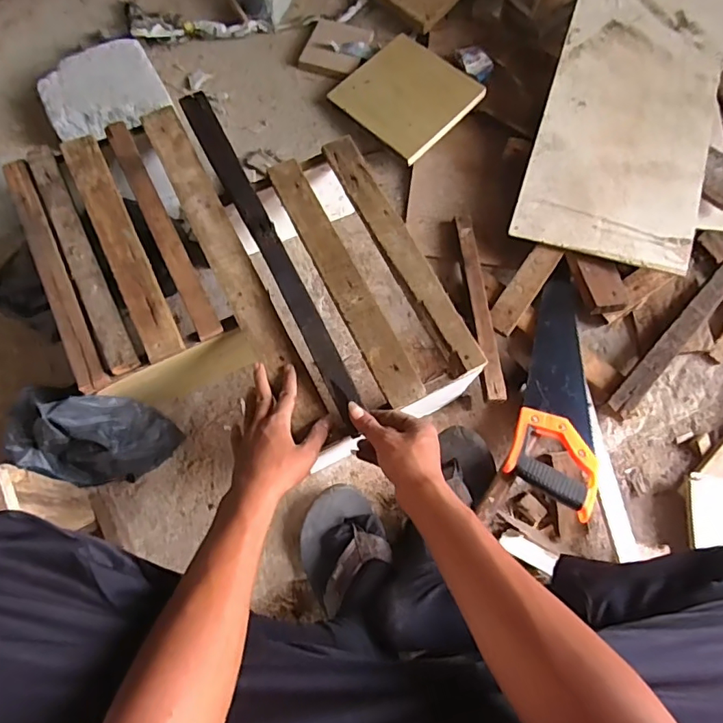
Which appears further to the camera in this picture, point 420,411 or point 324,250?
point 420,411

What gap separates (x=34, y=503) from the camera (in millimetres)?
546

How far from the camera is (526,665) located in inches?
14.19

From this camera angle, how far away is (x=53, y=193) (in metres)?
0.69

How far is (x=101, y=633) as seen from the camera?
14.70 inches

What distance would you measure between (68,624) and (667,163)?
38.25 inches

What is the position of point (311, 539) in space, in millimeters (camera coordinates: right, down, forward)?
(-68, 241, 686)

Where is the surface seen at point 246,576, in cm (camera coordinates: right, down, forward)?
(-9.4, 17.5, 41.2)

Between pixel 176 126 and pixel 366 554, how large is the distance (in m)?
0.65

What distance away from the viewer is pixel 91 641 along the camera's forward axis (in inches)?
14.39

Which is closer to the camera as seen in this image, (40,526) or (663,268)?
(40,526)

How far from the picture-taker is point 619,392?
0.76 metres

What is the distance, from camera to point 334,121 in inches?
37.50

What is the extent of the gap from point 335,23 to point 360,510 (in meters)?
0.95

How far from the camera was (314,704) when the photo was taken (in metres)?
0.40

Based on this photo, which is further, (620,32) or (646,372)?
(620,32)

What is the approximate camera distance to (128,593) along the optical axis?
1.342ft

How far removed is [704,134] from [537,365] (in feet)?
1.54

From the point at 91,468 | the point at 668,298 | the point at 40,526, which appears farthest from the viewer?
the point at 668,298

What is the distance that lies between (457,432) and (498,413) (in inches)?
3.14

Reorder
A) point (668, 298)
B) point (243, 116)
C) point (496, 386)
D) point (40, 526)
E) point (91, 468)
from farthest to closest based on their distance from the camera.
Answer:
point (243, 116)
point (668, 298)
point (496, 386)
point (91, 468)
point (40, 526)

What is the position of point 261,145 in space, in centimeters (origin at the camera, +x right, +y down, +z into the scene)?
(-18.4, -39.8, 93.4)

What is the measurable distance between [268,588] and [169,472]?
215mm
